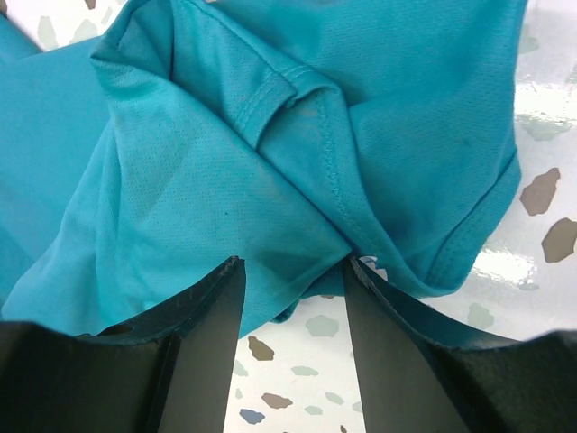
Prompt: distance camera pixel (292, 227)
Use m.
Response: 0.149 metres

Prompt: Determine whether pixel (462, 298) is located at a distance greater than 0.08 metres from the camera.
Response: Yes

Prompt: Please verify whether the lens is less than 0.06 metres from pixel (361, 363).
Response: No

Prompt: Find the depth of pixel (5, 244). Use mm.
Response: 259 millimetres

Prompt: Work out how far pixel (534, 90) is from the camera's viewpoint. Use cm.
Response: 13.9 centimetres

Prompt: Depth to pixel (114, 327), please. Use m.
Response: 0.076 metres

